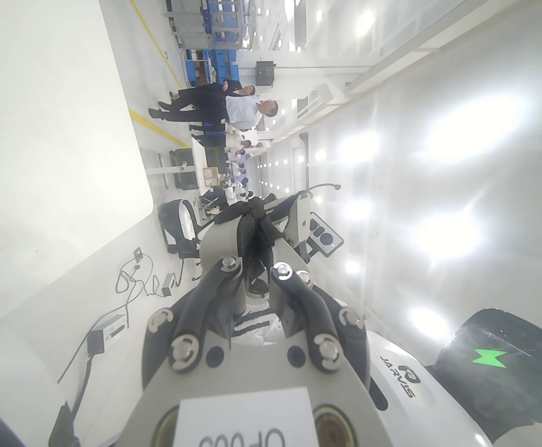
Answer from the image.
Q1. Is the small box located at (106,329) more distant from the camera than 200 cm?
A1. no

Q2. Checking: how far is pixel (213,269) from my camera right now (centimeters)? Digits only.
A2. 9

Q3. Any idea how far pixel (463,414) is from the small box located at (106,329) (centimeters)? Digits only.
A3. 158

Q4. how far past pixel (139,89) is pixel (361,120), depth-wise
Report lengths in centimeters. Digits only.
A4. 259

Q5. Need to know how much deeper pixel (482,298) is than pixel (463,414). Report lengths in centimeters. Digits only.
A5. 271

